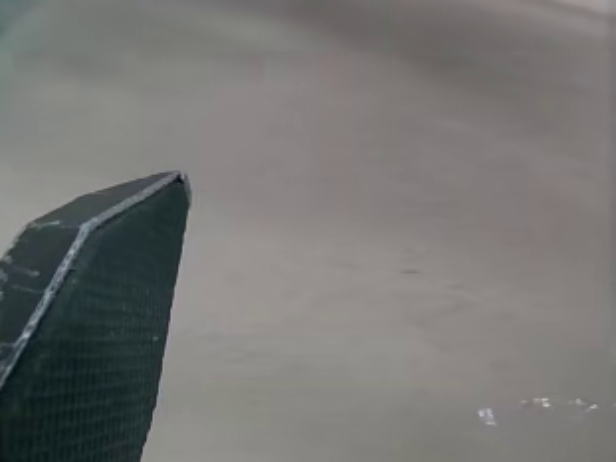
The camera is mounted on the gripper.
What's the z-distance of the point at <369, 371> from the camera? 0.22 metres
What's the z-distance of the point at <379, 272> from the camera? 0.24 metres
What's the z-distance of the point at <323, 98> from the camera? 0.29 metres
What's the z-distance of the point at <54, 328> from the camera? 0.07 metres
What's the z-distance of the point at <88, 373> from the camera? 0.07 metres
What's the z-distance of the point at <381, 133> from the camera? 0.28 metres
